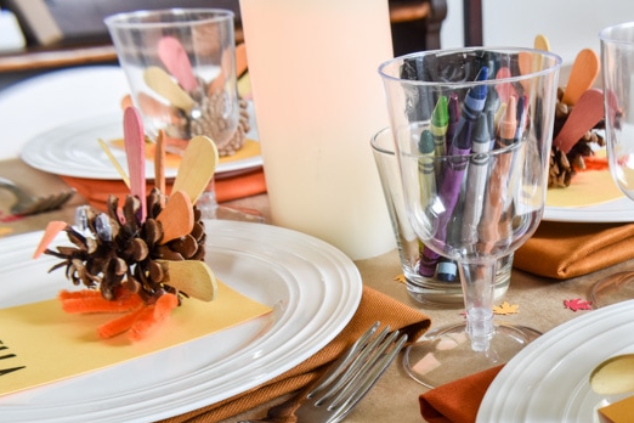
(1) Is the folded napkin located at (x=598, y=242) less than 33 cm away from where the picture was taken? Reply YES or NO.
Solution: NO
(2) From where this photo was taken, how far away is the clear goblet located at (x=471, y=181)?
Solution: Roughly 54.8 cm
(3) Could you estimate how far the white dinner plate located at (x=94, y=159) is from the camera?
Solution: Roughly 88.4 cm
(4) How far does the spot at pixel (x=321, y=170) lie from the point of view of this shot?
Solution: Roughly 71.3 cm
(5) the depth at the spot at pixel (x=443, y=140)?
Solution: Roughly 55.5 cm
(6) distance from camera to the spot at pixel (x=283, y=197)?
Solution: Roughly 73.2 cm
